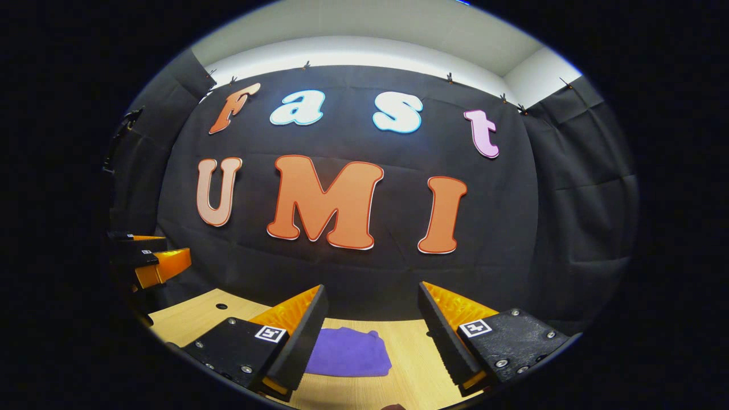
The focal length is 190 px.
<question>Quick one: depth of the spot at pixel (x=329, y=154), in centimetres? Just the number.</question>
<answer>56.5</answer>
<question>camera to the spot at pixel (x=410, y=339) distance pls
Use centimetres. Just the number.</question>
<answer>50.0</answer>
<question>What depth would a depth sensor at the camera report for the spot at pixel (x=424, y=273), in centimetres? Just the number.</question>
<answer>61.7</answer>
